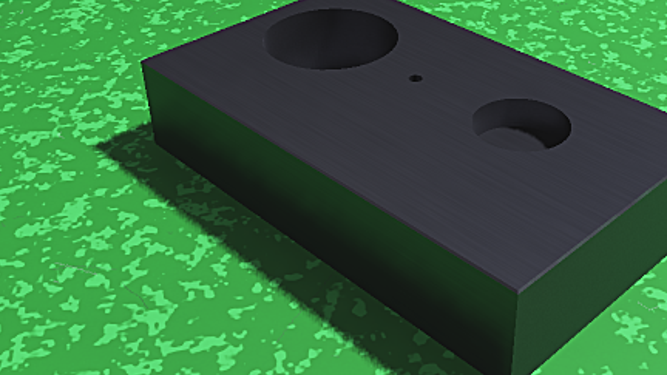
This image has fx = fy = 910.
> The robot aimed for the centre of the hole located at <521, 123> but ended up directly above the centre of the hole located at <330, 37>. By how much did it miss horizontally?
7.3 centimeters.
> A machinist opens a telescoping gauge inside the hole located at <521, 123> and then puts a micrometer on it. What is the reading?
2.6 centimeters.
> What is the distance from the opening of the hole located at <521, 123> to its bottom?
0.9 centimeters.
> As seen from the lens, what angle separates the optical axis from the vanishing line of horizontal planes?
36°.
